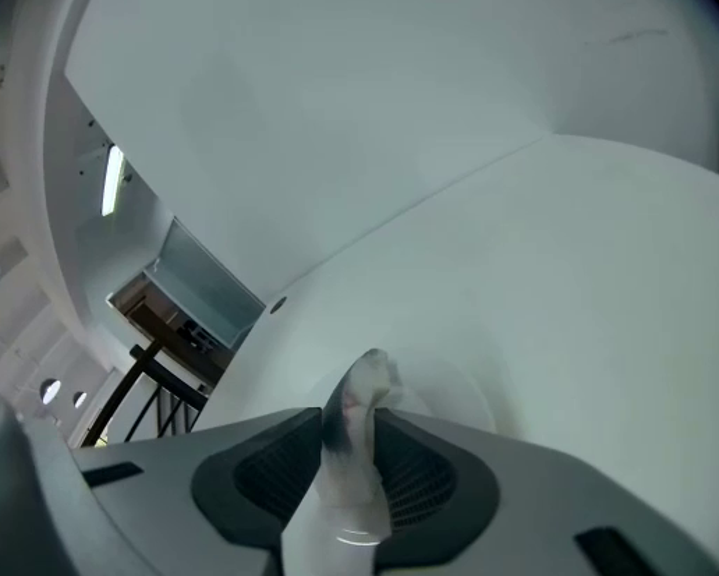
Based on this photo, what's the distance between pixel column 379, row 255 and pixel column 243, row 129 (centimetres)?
Close to 41cm.
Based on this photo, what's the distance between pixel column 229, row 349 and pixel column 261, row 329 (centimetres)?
Close to 453cm.
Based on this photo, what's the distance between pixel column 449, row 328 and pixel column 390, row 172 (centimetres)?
Close to 36cm.
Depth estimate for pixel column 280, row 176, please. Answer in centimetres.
Depth: 42cm.
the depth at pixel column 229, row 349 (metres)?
It's 3.98m away.
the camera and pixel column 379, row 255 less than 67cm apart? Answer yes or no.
yes
